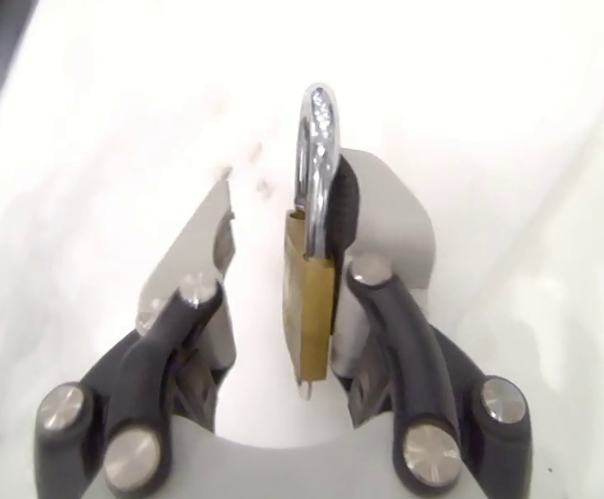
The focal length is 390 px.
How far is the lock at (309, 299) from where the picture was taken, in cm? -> 9.6
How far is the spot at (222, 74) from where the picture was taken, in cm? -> 19.3
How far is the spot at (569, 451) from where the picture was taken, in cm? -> 12.7
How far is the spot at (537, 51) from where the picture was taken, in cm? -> 11.8
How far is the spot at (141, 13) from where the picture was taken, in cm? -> 23.8
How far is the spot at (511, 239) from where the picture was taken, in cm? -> 12.9
